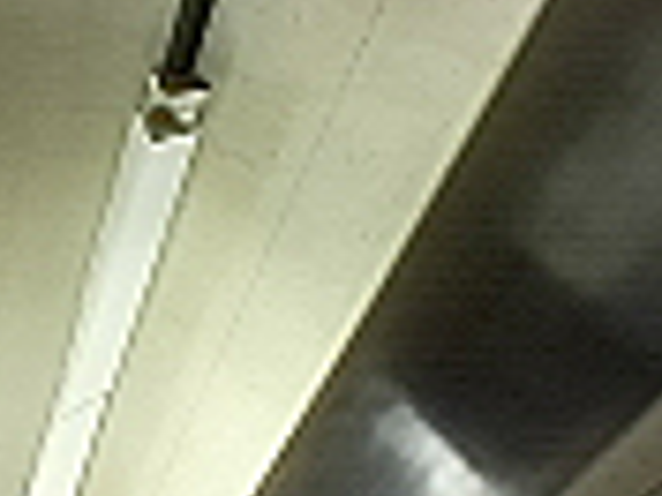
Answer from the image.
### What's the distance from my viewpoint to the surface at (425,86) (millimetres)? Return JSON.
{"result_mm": 692}

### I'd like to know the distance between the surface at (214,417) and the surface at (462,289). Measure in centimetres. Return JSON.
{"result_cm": 91.4}

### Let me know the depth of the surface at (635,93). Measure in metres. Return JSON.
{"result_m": 0.089}

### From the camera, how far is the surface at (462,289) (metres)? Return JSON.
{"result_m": 0.097}

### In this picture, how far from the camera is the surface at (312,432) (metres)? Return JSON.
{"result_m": 0.107}

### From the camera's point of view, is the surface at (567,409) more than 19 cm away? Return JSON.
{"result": false}

